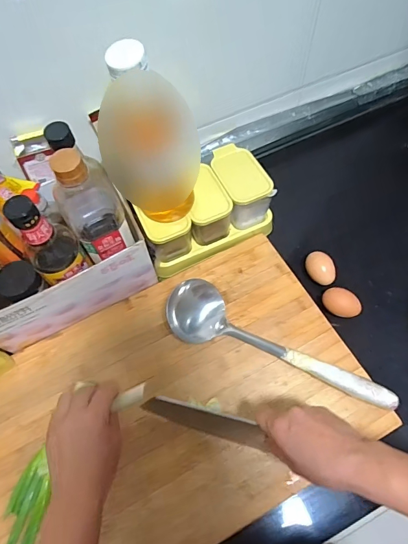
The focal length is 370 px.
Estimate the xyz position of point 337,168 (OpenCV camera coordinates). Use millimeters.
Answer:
(255, -199, 715)

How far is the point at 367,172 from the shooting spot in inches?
28.07

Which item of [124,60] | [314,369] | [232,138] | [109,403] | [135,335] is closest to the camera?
[124,60]

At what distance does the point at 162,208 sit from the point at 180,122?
0.10 m

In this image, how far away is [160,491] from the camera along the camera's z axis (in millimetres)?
461

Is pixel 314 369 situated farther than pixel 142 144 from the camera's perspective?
Yes

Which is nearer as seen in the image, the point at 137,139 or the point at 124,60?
the point at 124,60

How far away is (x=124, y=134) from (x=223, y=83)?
0.944 ft

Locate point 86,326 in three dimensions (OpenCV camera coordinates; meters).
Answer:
(-0.176, 0.081, 0.559)

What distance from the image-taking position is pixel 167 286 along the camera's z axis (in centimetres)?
59.3

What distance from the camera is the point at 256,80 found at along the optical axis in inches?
24.36

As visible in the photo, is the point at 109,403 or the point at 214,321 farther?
the point at 214,321

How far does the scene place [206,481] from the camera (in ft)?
1.53

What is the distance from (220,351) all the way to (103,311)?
0.19 metres

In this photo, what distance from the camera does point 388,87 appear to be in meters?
0.72

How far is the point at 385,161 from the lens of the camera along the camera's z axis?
712mm

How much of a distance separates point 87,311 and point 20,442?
0.19 metres

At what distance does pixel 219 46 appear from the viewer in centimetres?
57.8

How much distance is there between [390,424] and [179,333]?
305mm

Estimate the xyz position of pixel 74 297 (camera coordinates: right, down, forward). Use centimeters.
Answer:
(-17.2, 3.4, 49.6)

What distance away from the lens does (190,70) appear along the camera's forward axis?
0.59 metres

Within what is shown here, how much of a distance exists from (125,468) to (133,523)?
6.0 centimetres

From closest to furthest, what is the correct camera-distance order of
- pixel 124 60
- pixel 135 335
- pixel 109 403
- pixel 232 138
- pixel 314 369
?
pixel 124 60, pixel 109 403, pixel 314 369, pixel 135 335, pixel 232 138
